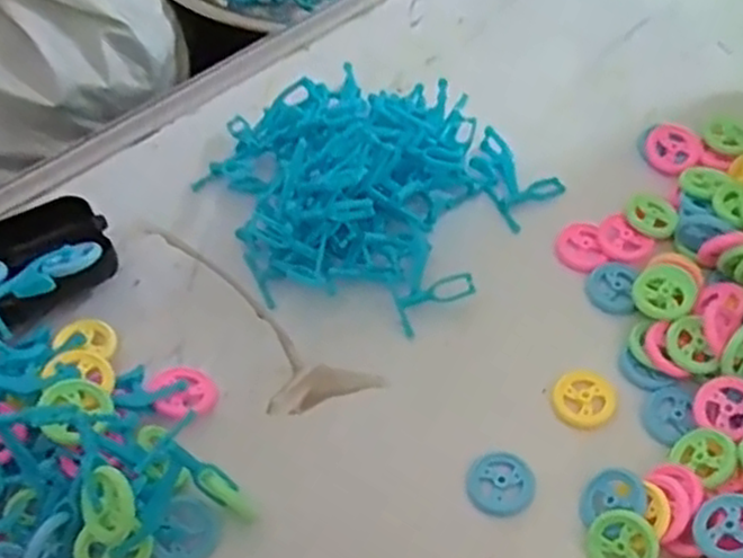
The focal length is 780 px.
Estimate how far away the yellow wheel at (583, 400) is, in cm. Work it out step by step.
Edges: (549, 399), (618, 399)
True span ≈ 3.3 cm
Span in pixels = 618 - 549 = 69 px
Distance = focal length × true span / span in pixels = 780 × 3.3 / 69 = 37.3 cm
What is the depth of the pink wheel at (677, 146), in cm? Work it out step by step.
Edges: (641, 149), (704, 149)
True span ≈ 3.6 cm
Span in pixels = 704 - 641 = 63 px
Distance = focal length × true span / span in pixels = 780 × 3.6 / 63 = 44.6 cm
